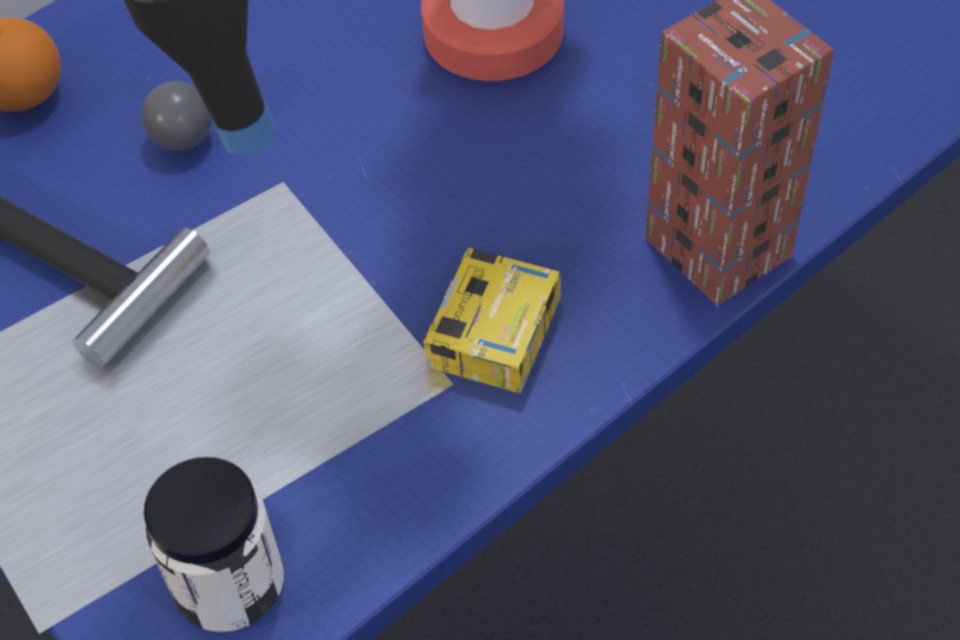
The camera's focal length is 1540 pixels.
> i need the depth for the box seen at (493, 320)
0.992 m
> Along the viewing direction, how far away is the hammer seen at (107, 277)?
1.033 m
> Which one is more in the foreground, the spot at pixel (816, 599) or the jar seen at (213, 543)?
The jar seen at (213, 543)
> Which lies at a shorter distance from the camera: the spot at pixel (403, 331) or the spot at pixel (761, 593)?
The spot at pixel (403, 331)
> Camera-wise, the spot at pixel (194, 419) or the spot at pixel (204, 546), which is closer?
The spot at pixel (204, 546)
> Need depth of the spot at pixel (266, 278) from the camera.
1.058 m
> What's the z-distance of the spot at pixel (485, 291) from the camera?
1.006 m
